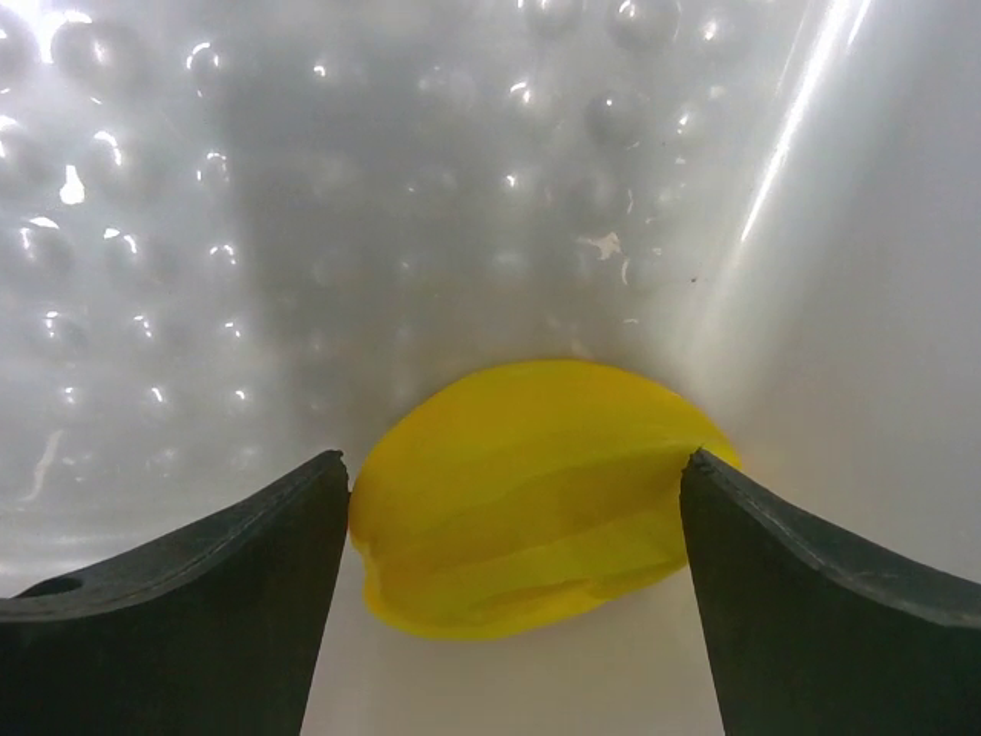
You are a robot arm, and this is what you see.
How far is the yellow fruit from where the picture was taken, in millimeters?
I'd estimate 140 mm.
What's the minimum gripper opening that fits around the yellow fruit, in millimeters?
Probably around 61 mm.
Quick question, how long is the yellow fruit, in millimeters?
Best guess, 86 mm.
